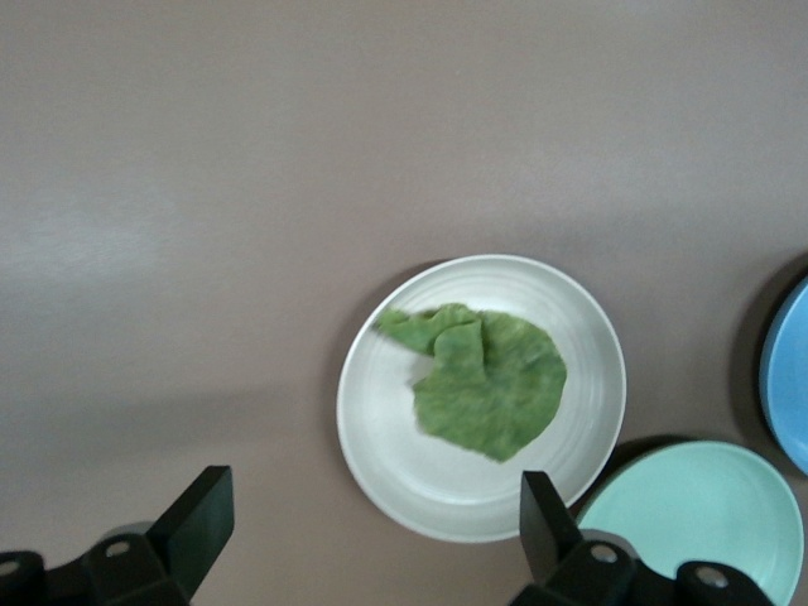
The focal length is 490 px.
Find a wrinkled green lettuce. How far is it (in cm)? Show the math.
Pixel: (489, 397)
Endpoints: (439, 436), (488, 311)
Size in pixels = √((488 - 439)² + (436 - 311)²) = 134 px
True size ≈ 9.3 cm
Depth = focal length × true size / size in pixels = 490 × 9.3 / 134 = 34.0 cm
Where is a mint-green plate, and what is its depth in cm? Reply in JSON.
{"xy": [708, 501], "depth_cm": 38.2}
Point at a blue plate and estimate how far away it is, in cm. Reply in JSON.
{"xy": [784, 360], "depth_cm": 36.7}
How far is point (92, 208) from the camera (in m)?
0.30
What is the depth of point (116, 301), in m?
0.31
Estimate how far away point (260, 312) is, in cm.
32.1
